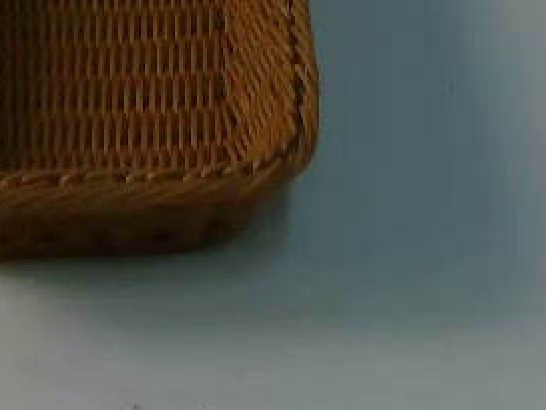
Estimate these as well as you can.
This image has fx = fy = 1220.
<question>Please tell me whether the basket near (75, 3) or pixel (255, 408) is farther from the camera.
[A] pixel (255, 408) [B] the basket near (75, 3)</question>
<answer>B</answer>
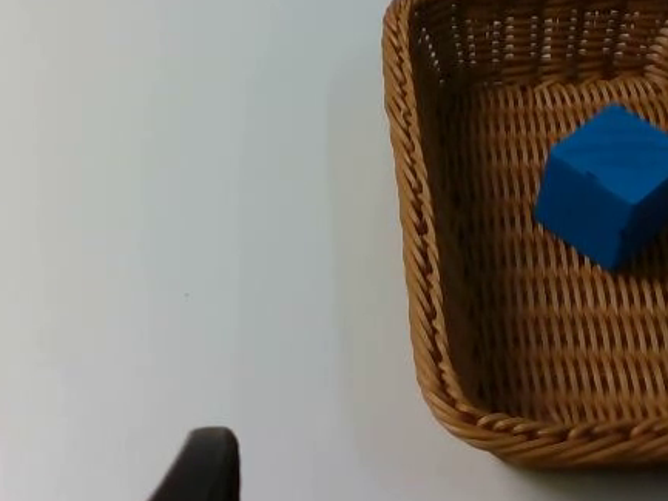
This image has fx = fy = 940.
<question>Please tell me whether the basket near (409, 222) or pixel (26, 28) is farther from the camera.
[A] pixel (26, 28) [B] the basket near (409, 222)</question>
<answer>A</answer>
